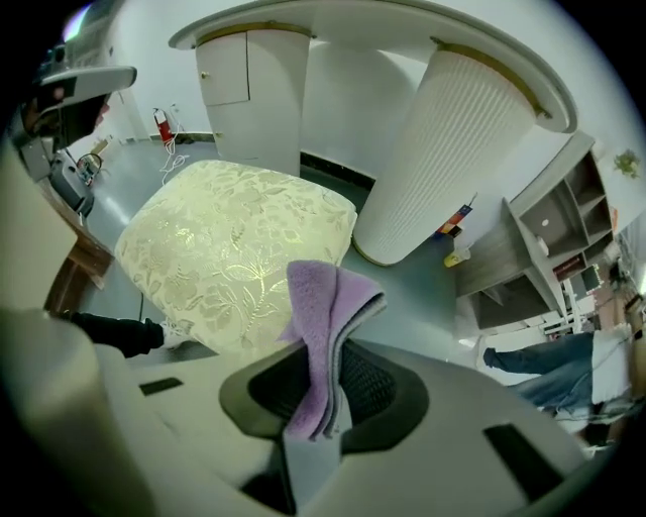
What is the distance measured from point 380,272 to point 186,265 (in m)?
0.666

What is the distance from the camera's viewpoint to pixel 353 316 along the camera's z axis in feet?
0.324

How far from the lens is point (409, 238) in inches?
19.07

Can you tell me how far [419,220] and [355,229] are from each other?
0.308 metres

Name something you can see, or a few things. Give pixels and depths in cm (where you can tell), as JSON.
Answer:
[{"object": "cloth", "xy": [324, 303], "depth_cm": 9.7}, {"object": "ribbed pillar", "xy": [453, 151]}]

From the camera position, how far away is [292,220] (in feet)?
0.557

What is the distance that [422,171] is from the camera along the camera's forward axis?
300mm

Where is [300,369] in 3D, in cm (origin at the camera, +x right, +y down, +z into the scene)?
(-1.5, 6.8, 8.3)

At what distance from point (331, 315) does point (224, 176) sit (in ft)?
0.818

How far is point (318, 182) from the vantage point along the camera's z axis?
0.890 m

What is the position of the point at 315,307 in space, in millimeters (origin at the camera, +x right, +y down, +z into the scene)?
(-6, 30, 95)

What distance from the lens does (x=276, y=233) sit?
0.158 metres

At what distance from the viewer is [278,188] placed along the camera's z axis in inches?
7.53

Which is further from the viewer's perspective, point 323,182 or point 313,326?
point 323,182

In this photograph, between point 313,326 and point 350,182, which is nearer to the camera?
point 313,326

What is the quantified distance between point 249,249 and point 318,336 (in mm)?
107

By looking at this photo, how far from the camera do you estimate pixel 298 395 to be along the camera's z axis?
81 mm
